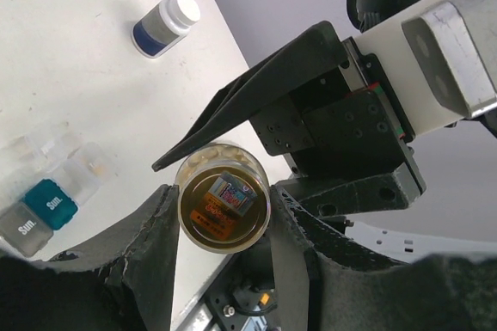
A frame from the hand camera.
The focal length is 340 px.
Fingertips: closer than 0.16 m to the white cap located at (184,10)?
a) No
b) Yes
a

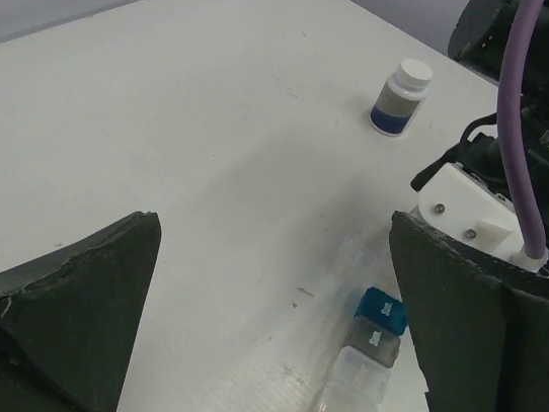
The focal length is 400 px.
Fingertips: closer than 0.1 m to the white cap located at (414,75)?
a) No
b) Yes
a

